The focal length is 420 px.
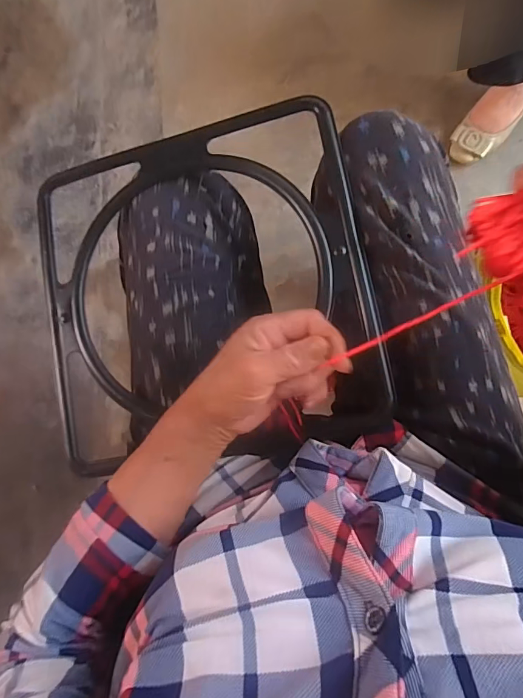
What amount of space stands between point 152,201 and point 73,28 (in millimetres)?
942

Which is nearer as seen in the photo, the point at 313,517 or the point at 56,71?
the point at 313,517

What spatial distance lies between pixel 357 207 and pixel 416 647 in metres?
0.328

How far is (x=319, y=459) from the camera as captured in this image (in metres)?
0.334

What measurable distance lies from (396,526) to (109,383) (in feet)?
0.981

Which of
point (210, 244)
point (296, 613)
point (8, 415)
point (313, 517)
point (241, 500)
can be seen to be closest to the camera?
point (296, 613)

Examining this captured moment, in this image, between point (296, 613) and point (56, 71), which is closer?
point (296, 613)

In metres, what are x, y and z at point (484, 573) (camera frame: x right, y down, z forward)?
(0.129, 0.130, 0.244)

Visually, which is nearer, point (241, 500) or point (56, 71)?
point (241, 500)

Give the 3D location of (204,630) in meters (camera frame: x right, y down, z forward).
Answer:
(-0.032, 0.158, 0.237)

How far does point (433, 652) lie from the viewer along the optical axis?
0.212 metres

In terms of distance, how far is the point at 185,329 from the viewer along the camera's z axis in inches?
15.85

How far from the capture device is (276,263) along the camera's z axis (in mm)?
830

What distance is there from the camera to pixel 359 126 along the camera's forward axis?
0.389m

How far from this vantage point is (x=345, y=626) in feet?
0.756

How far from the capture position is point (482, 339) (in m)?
0.357

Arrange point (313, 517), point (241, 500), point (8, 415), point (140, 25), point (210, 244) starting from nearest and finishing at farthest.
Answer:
point (313, 517), point (241, 500), point (210, 244), point (8, 415), point (140, 25)

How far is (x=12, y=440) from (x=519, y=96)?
1212 mm

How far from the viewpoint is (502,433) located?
13.97 inches

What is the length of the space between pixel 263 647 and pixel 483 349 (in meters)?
0.278

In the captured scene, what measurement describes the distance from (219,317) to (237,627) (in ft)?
0.862

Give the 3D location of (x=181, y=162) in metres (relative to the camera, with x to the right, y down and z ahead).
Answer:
(-0.081, -0.188, 0.426)

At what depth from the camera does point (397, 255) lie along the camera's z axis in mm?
367
